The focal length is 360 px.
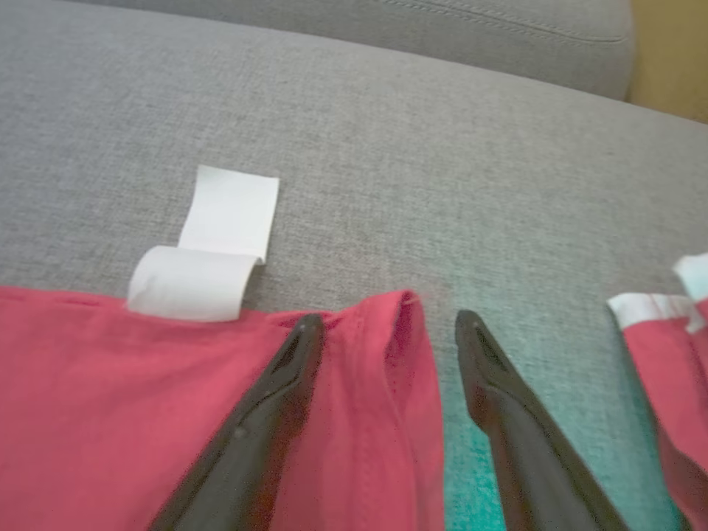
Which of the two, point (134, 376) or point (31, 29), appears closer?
point (134, 376)

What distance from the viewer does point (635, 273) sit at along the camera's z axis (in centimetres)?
12.3

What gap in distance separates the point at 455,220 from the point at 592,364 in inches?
2.50

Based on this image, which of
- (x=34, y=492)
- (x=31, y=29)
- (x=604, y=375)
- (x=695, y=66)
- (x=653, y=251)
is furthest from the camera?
(x=695, y=66)

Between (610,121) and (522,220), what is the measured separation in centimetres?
10.9

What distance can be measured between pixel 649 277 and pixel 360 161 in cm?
11.4

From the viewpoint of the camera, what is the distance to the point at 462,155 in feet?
0.485

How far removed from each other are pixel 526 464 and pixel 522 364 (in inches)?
1.82

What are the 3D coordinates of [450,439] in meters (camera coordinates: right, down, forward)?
(0.025, 0.045, 0.089)

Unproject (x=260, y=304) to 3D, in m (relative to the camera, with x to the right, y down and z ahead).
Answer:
(-0.026, 0.011, 0.104)

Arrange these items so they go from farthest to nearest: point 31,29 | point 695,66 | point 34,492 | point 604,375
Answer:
point 695,66 → point 31,29 → point 604,375 → point 34,492

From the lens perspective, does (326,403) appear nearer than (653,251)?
Yes

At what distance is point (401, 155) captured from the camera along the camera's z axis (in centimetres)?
14.3

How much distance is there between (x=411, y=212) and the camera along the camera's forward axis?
0.418 feet

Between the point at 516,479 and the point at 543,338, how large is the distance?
5.7 cm

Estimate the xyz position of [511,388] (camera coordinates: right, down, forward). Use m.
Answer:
(0.034, 0.026, 0.074)

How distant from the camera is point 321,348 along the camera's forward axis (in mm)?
95

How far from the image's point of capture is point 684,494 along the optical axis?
0.079m

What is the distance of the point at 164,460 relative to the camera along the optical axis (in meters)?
0.077

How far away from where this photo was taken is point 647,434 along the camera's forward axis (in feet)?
0.308

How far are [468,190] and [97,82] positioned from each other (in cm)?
14.9

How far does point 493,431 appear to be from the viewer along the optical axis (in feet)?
0.237
